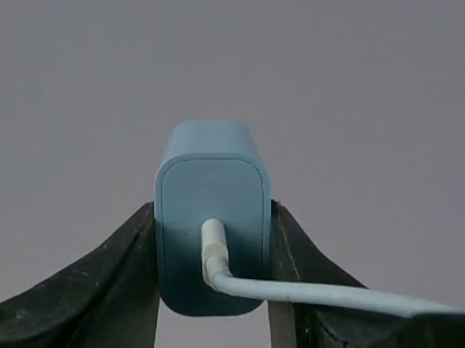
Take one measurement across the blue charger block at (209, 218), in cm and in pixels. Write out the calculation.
Physical span ~ 2.7 cm
Edges: (154, 218), (270, 218)
Apparent span = 270 - 154 = 116 px
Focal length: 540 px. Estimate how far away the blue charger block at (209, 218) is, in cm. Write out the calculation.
Distance from the camera = focal length * physical span / apparent span = 540 * 2.7 / 116 = 12.6 cm
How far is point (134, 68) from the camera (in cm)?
37.9
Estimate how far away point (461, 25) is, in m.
0.35
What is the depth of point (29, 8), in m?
0.37
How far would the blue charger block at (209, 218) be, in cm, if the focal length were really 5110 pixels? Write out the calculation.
Distance from the camera = focal length * physical span / apparent span = 5110 * 2.7 / 116 = 118.9 cm
